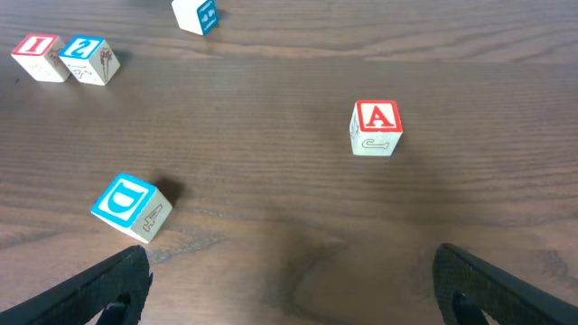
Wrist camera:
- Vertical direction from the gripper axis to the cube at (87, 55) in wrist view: up
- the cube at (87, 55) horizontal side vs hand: left
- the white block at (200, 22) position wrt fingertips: left: 8.9 cm, up: 7.7 cm and forward: 25.4 cm
